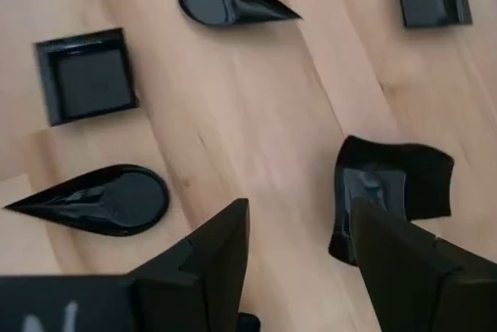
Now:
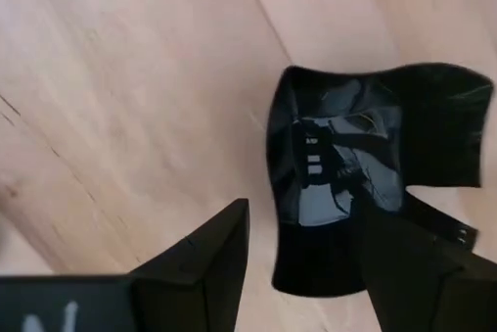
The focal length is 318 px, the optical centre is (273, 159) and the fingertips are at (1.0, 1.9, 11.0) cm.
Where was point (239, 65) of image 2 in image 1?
[315, 136]
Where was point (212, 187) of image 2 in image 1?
[294, 203]
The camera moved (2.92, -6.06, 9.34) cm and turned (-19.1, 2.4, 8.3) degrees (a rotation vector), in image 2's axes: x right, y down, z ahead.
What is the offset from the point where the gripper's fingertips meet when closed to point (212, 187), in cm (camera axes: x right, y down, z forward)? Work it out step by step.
Same point in image 1: (294, 203)
Lens distortion: small
Corrected for the turn = (294, 203) rotated by (19.1, -2.4, -8.3) degrees = (279, 94)
Shift in y = 94 - 187 = -93 px
Pixels from centre = 94 - 159 = -65 px
Depth = (focal length * move down - pixels from centre * move ahead) / shift = (318 * (-6.06) - (-65) * 9.34) / (-93) = (-1927.08 - (-607.1)) / (-93) = -1319.98 / (-93) = 14.2 cm
Right of the camera = (x - centre x) * depth / focal length = (212 - 273) * 14.2 / 318 = -2.7 cm
Down from the camera = (y - centre y) * depth / focal length = (187 - 159) * 14.2 / 318 = 1.3 cm
Offset = (right, down, depth) - fingertips = (-2.7, 1.3, 14.2) - (1.0, 1.9, 11.0) = (-3.7, -0.6, 3.2) cm
Between the fingers? no
